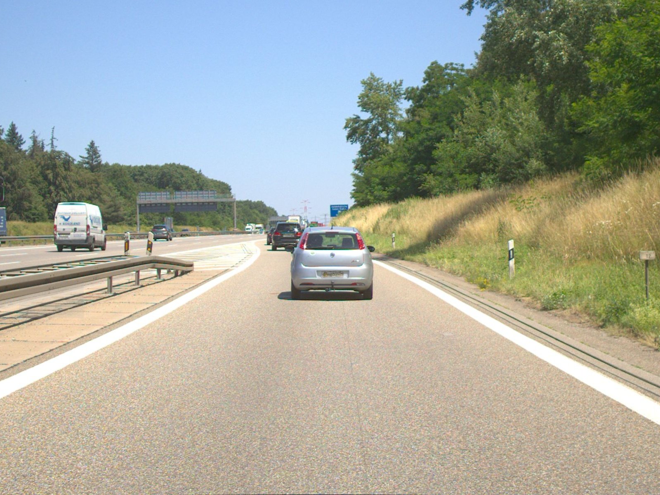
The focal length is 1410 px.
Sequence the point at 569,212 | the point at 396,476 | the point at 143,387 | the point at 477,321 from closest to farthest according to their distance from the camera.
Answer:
the point at 396,476 < the point at 143,387 < the point at 477,321 < the point at 569,212

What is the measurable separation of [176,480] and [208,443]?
1.42m

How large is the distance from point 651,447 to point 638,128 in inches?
1224

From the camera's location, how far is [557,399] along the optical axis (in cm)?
1239

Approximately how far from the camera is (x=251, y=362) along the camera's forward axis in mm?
15298

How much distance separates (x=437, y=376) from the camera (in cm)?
1409

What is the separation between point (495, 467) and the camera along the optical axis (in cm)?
875

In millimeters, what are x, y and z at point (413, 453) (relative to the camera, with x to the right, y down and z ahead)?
(549, 1348, 9319)

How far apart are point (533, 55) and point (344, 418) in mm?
52284

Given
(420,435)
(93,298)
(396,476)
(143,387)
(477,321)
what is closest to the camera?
(396,476)

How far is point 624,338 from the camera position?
737 inches

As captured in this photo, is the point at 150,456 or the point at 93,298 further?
the point at 93,298

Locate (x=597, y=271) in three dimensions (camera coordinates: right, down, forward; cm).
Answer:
(532, 47, 2825)

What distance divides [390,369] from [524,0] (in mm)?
49224

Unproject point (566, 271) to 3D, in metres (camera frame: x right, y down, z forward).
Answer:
(5.08, 0.51, 30.48)

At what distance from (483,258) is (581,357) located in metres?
28.4

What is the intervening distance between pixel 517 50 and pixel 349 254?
35161 mm

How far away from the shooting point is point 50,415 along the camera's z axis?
11.0m

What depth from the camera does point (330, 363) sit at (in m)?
15.3

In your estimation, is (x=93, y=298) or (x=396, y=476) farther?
(x=93, y=298)

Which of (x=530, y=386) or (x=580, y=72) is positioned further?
(x=580, y=72)

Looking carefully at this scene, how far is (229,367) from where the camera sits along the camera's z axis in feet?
48.5

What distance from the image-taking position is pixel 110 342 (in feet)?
58.3
